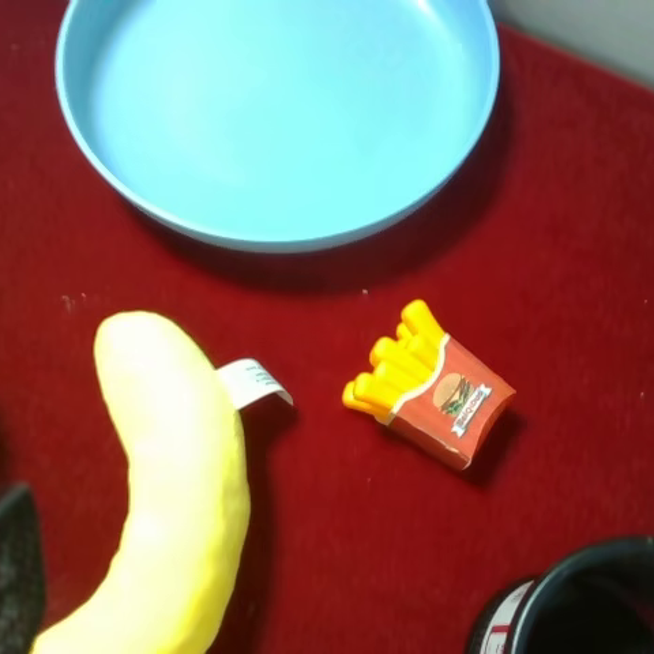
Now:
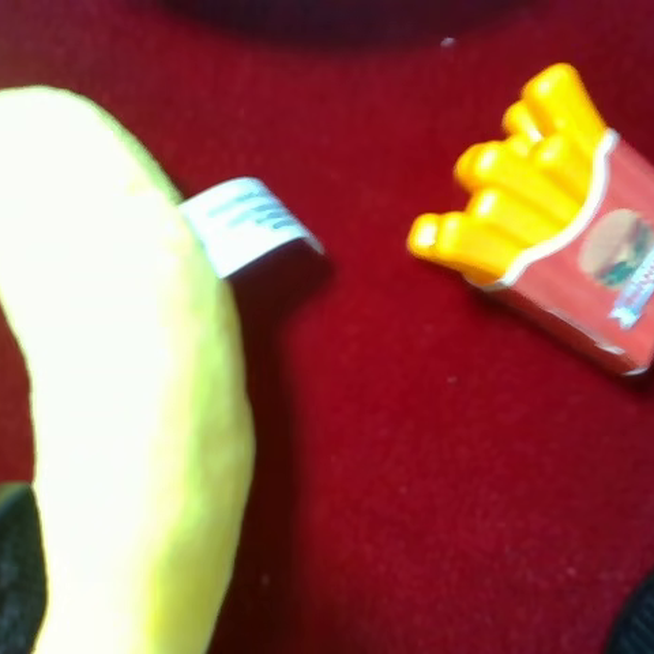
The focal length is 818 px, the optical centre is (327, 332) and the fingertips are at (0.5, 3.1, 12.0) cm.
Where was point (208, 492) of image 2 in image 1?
[227, 521]
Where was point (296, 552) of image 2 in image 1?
[272, 590]
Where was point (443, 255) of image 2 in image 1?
[360, 399]
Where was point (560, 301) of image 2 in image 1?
[424, 422]
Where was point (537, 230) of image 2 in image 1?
[409, 384]
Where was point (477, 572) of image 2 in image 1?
[383, 602]
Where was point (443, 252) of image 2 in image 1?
[359, 396]
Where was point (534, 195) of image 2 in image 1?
[407, 365]
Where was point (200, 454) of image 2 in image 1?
[222, 498]
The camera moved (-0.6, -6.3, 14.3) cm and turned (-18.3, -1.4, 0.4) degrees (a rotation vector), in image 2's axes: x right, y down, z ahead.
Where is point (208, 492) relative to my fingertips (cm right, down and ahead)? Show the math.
Same point in image 1: (227, 521)
Lens distortion: small
Without the rotation = (227, 521) rotated by (18.3, 1.4, -0.4) degrees = (250, 257)
Parallax in y = 257 - 492 = -235 px
Pixels from centre = 257 - 332 = -75 px
Depth = (focal length · move down - pixels from centre · move ahead) / parallax = (818 · (-6.3) - (-75) · 14.3) / (-235) = (-5153.4 - (-1072.5)) / (-235) = -4080.9 / (-235) = 17.4 cm
Right of the camera = (x - centre x) · depth / focal length = (208 - 327) · 17.4 / 818 = -2.5 cm
Down from the camera = (y - centre y) · depth / focal length = (492 - 332) · 17.4 / 818 = 3.4 cm
From the fingertips = (right, down, depth) - fingertips = (-2.5, 3.4, 17.4) - (0.5, 3.1, 12.0) = (-3.0, 0.3, 5.4) cm
Between the fingers? no
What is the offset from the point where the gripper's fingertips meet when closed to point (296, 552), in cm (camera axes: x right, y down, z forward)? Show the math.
Same point in image 1: (272, 590)
Lens distortion: small
Without the rotation = (272, 590) rotated by (18.3, 1.4, -0.4) degrees = (295, 321)
Parallax in y = 321 - 552 = -231 px
Pixels from centre = 321 - 332 = -11 px
Depth = (focal length · move down - pixels from centre · move ahead) / parallax = (818 · (-6.3) - (-11) · 14.3) / (-231) = (-5153.4 - (-157.3)) / (-231) = -4996.1 / (-231) = 21.6 cm
Right of the camera = (x - centre x) · depth / focal length = (296 - 327) · 21.6 / 818 = -0.8 cm
Down from the camera = (y - centre y) · depth / focal length = (552 - 332) · 21.6 / 818 = 5.8 cm
From the fingertips = (right, down, depth) - fingertips = (-0.8, 5.8, 21.6) - (0.5, 3.1, 12.0) = (-1.3, 2.7, 9.6) cm
Between the fingers? no
